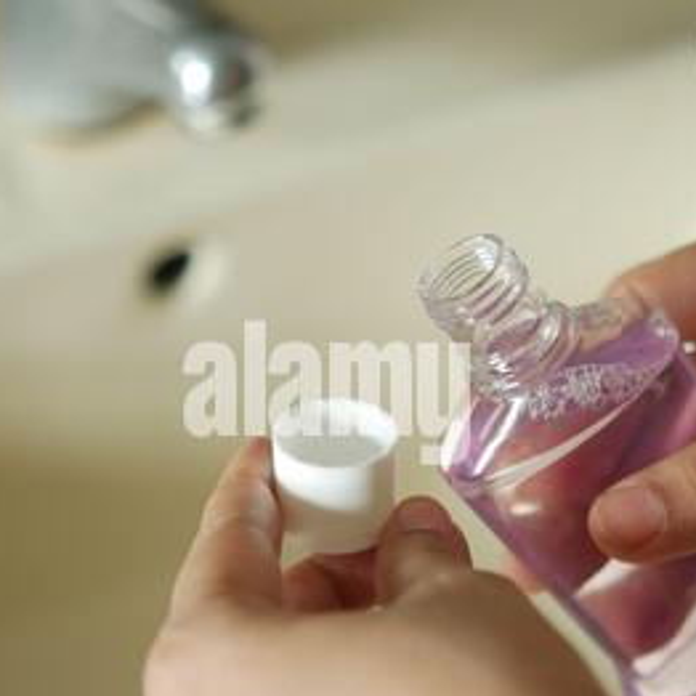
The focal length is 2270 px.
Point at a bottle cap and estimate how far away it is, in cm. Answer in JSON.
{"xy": [336, 474], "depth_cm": 46.3}
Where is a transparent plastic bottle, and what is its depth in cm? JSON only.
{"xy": [596, 439], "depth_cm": 49.3}
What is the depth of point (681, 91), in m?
0.642
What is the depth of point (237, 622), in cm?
42.8
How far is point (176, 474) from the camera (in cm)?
61.3
